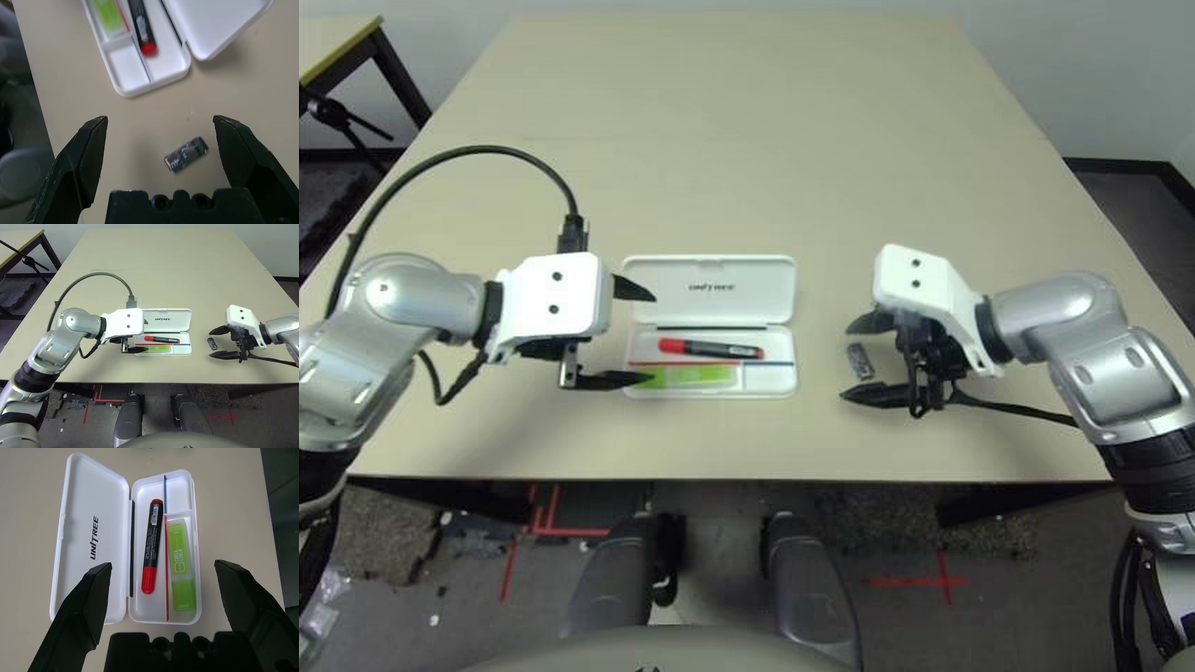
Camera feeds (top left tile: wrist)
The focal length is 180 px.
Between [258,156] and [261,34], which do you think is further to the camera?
[261,34]

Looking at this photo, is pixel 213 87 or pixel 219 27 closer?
pixel 219 27

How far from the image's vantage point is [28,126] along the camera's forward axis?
902 mm

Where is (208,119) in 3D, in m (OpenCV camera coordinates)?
(0.066, 0.008, 0.195)

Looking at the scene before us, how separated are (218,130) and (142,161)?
95 millimetres

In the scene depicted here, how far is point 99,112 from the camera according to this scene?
0.198m

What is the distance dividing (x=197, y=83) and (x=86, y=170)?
0.515 ft

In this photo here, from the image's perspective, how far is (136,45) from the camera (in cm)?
20.4

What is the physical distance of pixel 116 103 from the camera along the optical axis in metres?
0.200

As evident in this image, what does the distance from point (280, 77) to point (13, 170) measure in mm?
402

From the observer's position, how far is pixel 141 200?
0.061 meters

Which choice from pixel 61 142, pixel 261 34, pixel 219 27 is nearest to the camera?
pixel 219 27

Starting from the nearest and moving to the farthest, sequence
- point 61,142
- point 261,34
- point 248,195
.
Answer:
1. point 248,195
2. point 61,142
3. point 261,34

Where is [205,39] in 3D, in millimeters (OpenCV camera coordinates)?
(58, -71, 181)

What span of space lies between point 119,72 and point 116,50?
27 millimetres

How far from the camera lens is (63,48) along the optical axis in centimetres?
21.4

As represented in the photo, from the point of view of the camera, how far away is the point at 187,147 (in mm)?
181

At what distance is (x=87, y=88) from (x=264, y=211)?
0.184 meters

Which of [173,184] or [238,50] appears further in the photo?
[238,50]

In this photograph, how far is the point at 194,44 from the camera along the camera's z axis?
193mm

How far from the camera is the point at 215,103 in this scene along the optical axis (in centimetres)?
19.8

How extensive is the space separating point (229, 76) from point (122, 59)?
122 millimetres

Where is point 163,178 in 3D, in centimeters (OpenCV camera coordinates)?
(1.6, 6.6, 18.3)
